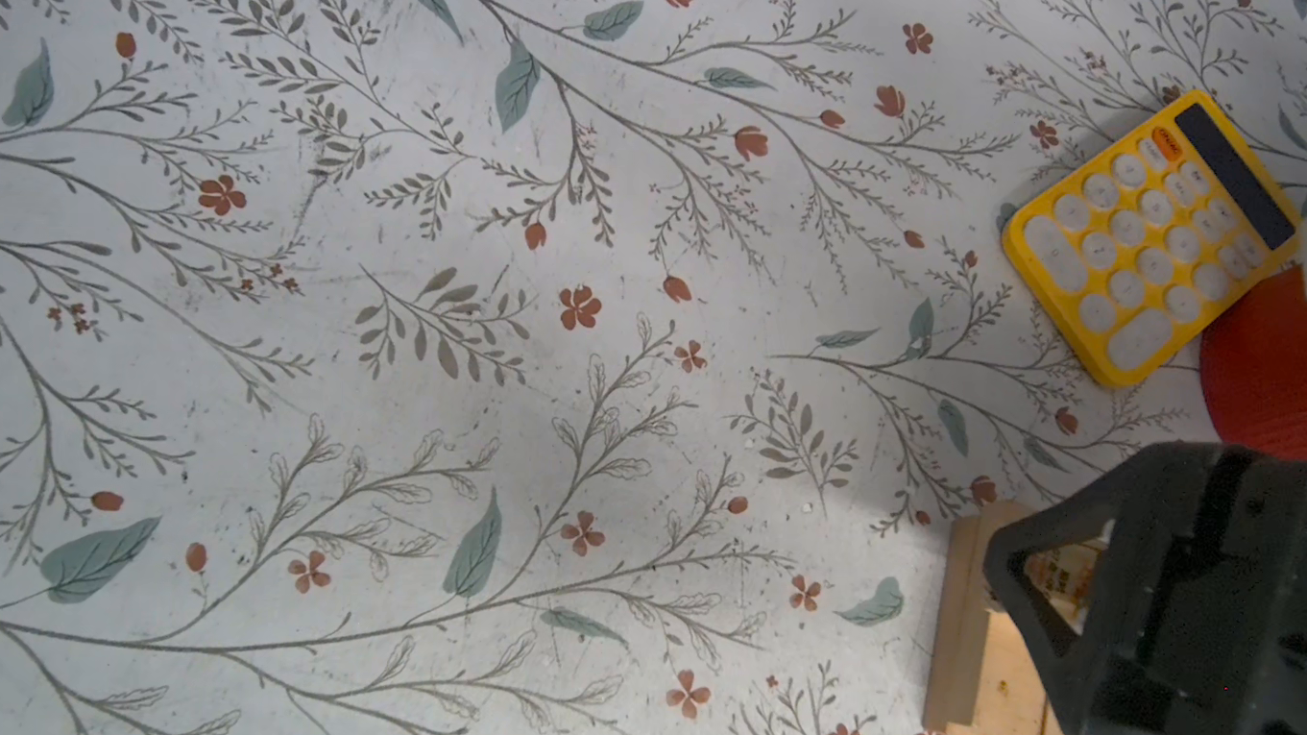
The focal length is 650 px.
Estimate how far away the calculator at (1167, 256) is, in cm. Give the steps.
Actual size ≈ 8.6 cm
Opposite edges: (1096, 156), (1212, 320)
Size in pixels = √((1212 - 1096)² + (320 - 156)²) = 201 px
Distance = focal length × actual size / size in pixels = 650 × 8.6 / 201 = 27.8 cm
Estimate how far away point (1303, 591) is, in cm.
11.2
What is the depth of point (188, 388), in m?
0.211
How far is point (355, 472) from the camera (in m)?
0.216
